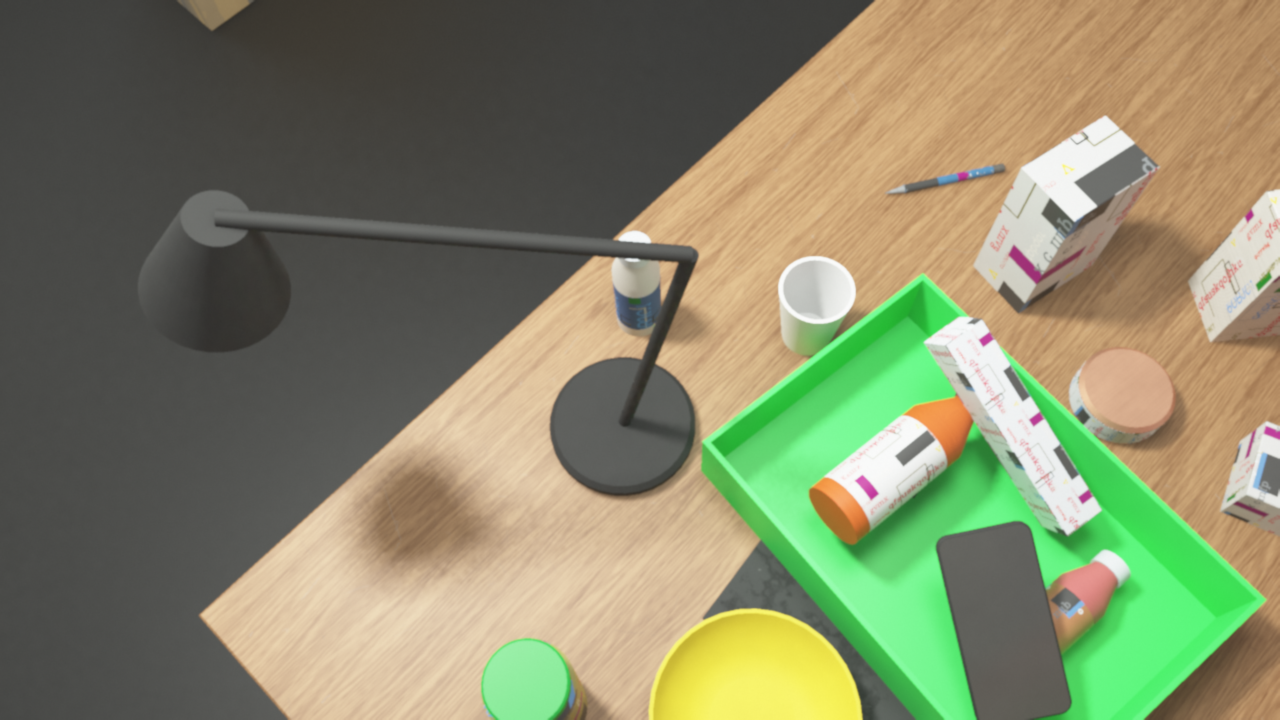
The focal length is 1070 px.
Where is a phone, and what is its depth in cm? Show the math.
Location: (1003, 623)
Edges: (956, 635), (1051, 613)
Span in pixels = sqrt((1051 - 956)**2 + (635 - 613)**2) = 98 px
Physical span ~ 7.5 cm
Distance from the camera = focal length * physical span / span in pixels = 1070 * 7.5 / 98 = 81.9 cm
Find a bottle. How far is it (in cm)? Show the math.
Location: (891, 468)
Edges: (824, 522), (965, 407)
Span in pixels = sqrt((965 - 824)**2 + (522 - 407)**2) = 182 px
Physical span ~ 15.5 cm
Distance from the camera = focal length * physical span / span in pixels = 1070 * 15.5 / 182 = 91.1 cm
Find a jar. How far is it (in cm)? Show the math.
Location: (532, 683)
Edges: (481, 679), (578, 679)
Span in pixels = 578 - 481 = 97 px
Physical span ~ 7.0 cm
Distance from the camera = focal length * physical span / span in pixels = 1070 * 7.0 / 97 = 77.2 cm
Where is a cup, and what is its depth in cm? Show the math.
Location: (814, 300)
Edges: (817, 257), (817, 353)
Span in pixels = 353 - 257 = 96 px
Physical span ~ 9.1 cm
Distance from the camera = focal length * physical span / span in pixels = 1070 * 9.1 / 96 = 101.4 cm
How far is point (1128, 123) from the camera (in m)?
1.130
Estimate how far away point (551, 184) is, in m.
2.073
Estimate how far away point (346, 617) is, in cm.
93.6
